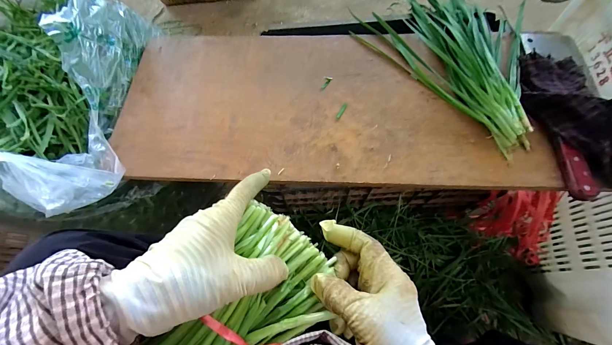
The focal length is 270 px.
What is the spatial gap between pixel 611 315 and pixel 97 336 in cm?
61.1

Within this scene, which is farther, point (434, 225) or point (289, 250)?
point (434, 225)

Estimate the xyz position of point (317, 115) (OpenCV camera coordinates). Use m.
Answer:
(0.020, -0.095, 0.444)

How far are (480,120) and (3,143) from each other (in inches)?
27.70

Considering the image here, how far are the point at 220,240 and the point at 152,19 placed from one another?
3.756ft

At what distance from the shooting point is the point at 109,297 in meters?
0.147

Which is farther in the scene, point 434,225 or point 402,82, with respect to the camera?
point 434,225

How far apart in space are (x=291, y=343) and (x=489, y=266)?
53.4 centimetres

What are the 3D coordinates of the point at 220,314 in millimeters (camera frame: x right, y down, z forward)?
(-60, 100, 188)

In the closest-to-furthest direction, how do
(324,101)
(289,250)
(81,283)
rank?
(81,283)
(289,250)
(324,101)

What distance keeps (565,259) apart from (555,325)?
140 mm

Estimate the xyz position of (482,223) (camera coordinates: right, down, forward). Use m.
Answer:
(0.319, 0.093, 0.482)

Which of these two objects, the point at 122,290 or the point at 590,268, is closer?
the point at 122,290

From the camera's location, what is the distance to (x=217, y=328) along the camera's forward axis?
0.186 m

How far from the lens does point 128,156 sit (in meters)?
0.425

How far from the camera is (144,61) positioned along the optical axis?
1.656ft

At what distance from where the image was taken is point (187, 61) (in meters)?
0.506

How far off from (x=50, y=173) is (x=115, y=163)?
0.241 feet

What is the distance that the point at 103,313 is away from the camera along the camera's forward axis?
0.470 ft

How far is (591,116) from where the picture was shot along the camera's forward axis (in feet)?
1.237

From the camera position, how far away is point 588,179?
1.180ft

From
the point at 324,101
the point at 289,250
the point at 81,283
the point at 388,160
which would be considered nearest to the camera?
the point at 81,283

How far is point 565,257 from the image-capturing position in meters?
0.466
